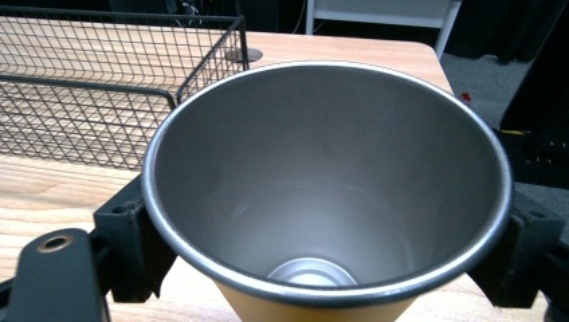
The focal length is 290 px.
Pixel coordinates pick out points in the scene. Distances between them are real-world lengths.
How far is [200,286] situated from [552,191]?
1.30 m

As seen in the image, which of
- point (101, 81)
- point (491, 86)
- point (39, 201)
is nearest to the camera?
point (39, 201)

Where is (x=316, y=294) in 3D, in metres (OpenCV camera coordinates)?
(0.005, 0.021, 0.045)

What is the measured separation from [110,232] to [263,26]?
1708mm

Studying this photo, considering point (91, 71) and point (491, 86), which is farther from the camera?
point (491, 86)

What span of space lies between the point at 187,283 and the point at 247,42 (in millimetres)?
350

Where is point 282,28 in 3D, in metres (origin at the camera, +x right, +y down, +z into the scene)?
(-0.010, -0.843, 1.859)

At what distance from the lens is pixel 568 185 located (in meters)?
1.02

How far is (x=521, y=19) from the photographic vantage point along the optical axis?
5.251 ft

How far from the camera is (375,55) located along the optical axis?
38.1cm

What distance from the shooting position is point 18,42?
0.43m

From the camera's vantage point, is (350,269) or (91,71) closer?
(350,269)

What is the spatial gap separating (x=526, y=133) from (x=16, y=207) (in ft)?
4.81

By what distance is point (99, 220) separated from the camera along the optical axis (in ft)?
0.21

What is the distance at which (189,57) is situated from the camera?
380 mm

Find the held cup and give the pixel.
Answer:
(322, 187)

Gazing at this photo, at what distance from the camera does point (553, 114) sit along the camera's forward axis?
1.01 metres

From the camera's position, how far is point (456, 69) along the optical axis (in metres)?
1.69
